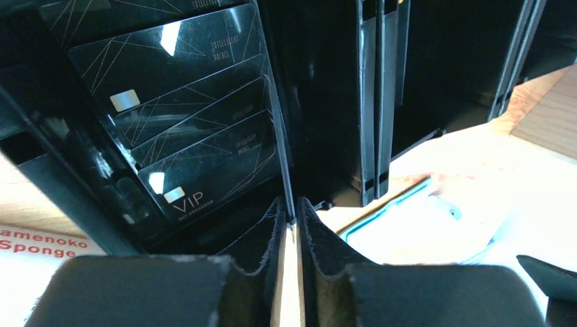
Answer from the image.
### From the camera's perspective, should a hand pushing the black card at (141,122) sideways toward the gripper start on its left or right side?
Left.

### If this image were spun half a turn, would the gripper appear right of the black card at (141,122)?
No.

